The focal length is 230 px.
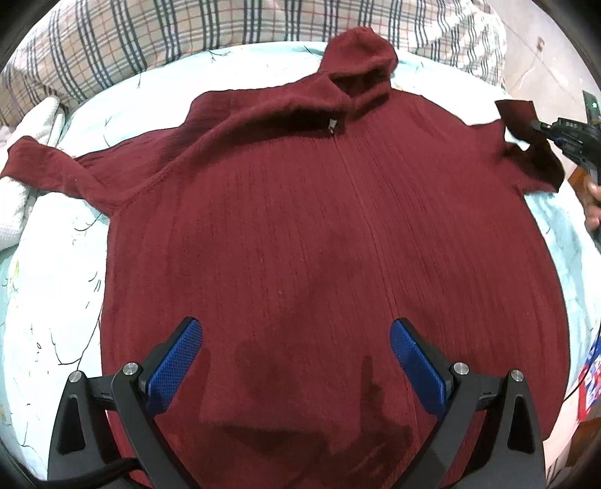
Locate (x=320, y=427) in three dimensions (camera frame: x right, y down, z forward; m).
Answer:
(0.016, 0.110, 0.115)

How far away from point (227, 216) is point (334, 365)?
137 millimetres

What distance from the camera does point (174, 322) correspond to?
0.464 feet

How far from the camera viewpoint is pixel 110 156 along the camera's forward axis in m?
0.211

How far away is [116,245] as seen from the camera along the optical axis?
6.33 inches

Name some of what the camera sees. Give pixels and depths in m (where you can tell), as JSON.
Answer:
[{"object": "light blue bed sheet", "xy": [53, 286]}, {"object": "white towel", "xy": [18, 210]}, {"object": "plaid quilt", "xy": [150, 41]}, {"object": "dark red zip-up sweater", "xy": [319, 210], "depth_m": 0.192}]

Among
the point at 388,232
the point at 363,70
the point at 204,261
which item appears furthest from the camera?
the point at 363,70

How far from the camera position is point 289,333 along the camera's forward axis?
144mm

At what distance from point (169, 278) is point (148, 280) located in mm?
20

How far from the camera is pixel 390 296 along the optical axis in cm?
15.9

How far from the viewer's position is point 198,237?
172mm

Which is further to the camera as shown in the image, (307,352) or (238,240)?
(238,240)

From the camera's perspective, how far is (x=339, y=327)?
0.148m

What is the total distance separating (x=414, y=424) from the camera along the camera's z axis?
0.113 metres

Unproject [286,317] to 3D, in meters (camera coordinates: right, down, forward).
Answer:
(-0.006, 0.043, 0.150)

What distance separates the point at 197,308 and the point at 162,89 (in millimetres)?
364

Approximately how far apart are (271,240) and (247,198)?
1.84 inches

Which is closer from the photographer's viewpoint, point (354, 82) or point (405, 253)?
point (405, 253)
